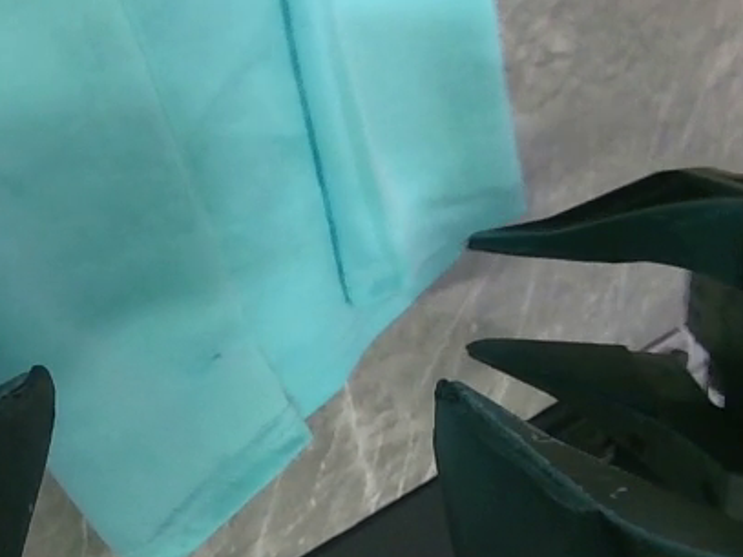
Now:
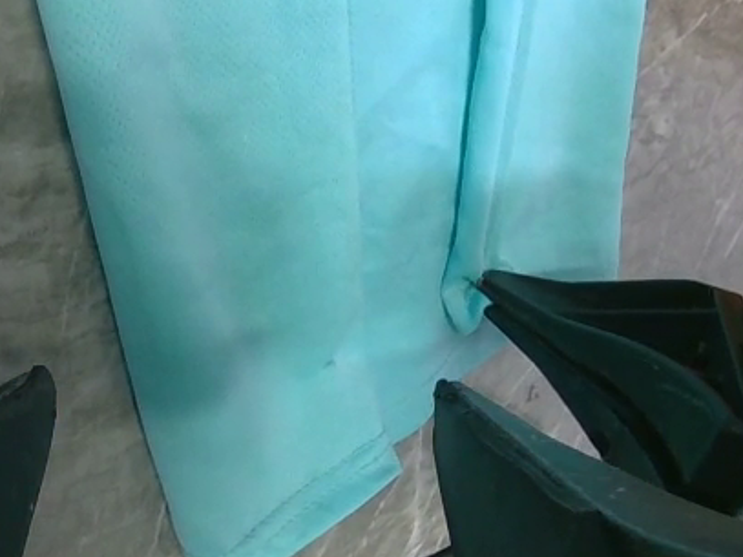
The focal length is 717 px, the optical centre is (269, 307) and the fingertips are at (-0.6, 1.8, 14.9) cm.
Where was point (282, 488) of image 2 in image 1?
[191, 477]
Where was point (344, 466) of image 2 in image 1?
[252, 445]
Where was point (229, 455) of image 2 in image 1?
[124, 459]
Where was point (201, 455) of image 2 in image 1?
[99, 464]
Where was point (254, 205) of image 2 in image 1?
[93, 238]
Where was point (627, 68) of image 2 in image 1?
[481, 6]
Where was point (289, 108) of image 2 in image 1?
[103, 146]
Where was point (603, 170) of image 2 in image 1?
[482, 111]
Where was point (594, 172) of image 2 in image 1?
[471, 115]
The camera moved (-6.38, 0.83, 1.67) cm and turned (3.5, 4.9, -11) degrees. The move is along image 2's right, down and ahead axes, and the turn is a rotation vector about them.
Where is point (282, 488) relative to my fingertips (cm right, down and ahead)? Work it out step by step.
Same point in image 1: (191, 477)
Lens distortion: small
Without the rotation = (191, 477) rotated by (-3.5, -4.9, 11) degrees = (90, 502)
Disparity in x = 90 - 282 = -192 px
Pixels from centre = 90 - 269 = -179 px
Depth = (focal length · move right - pixels from centre · move ahead) / disparity = (717 · (-6.38) - (-179) · 1.67) / (-192) = (-4574.46 - (-298.93)) / (-192) = -4275.53 / (-192) = 22.3 cm
Right of the camera = (x - centre x) · depth / focal length = (282 - 269) · 22.3 / 717 = 0.4 cm
Down from the camera = (y - centre y) · depth / focal length = (488 - 307) · 22.3 / 717 = 5.6 cm
From the fingertips = (right, down, depth) - fingertips = (0.4, 5.6, 22.3) - (-0.6, 1.8, 14.9) = (1.0, 3.8, 7.4) cm
Between the fingers? no
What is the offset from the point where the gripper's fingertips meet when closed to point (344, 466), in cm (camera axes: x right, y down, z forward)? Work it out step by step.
Same point in image 1: (252, 445)
Lens distortion: small
Without the rotation = (252, 445) rotated by (-3.5, -4.9, 11) degrees = (159, 480)
Disparity in x = 159 - 344 = -185 px
Pixels from centre = 159 - 269 = -110 px
Depth = (focal length · move right - pixels from centre · move ahead) / disparity = (717 · (-6.38) - (-110) · 1.67) / (-185) = (-4574.46 - (-183.7)) / (-185) = -4390.76 / (-185) = 23.7 cm
Right of the camera = (x - centre x) · depth / focal length = (344 - 269) · 23.7 / 717 = 2.5 cm
Down from the camera = (y - centre y) · depth / focal length = (466 - 307) · 23.7 / 717 = 5.3 cm
From the fingertips = (right, down, depth) - fingertips = (2.5, 5.3, 23.7) - (-0.6, 1.8, 14.9) = (3.1, 3.5, 8.8) cm
Between the fingers? no
